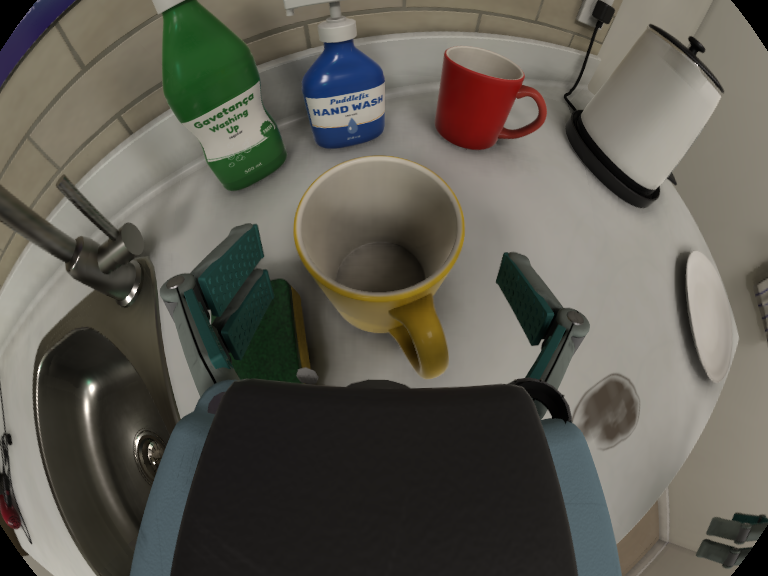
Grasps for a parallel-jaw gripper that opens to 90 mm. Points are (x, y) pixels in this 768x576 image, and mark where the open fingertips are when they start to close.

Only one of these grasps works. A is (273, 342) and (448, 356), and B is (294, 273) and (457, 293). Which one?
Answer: B

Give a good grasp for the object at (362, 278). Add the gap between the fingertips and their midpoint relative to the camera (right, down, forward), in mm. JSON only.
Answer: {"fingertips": [[296, 263], [461, 279]], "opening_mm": 90, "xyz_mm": [-3, -9, 142]}

